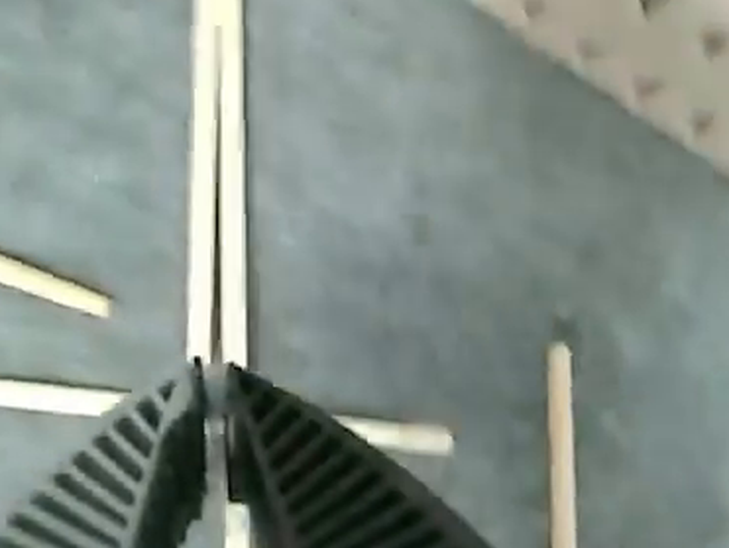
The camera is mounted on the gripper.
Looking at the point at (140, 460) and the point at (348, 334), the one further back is the point at (348, 334).
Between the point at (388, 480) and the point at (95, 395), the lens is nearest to the point at (388, 480).
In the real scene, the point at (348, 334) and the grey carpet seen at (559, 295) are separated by 5.6cm, point to point.
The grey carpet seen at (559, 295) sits 23.3cm from the camera.
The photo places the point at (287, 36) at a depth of 22.7cm.
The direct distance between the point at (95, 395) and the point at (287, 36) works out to 10.2cm.
